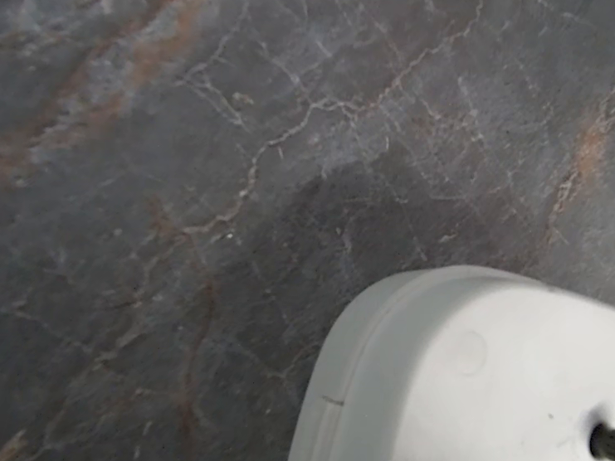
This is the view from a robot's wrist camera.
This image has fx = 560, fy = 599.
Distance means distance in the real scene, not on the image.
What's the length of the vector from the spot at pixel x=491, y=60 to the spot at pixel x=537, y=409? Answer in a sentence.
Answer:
The distance of the spot at pixel x=491, y=60 from the spot at pixel x=537, y=409 is about 0.085 metres.
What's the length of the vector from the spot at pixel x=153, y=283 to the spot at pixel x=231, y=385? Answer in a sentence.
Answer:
The distance of the spot at pixel x=153, y=283 from the spot at pixel x=231, y=385 is about 0.025 metres.
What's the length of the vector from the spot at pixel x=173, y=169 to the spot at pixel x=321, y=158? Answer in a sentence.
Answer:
The distance of the spot at pixel x=173, y=169 from the spot at pixel x=321, y=158 is about 0.031 metres.
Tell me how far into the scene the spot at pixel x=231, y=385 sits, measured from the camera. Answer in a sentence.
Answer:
The camera sees the spot at pixel x=231, y=385 at a depth of 0.115 metres.
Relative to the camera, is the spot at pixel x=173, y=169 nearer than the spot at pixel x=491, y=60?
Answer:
Yep.
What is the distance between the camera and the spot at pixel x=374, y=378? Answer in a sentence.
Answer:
Looking through the camera, the spot at pixel x=374, y=378 is about 0.097 metres away.
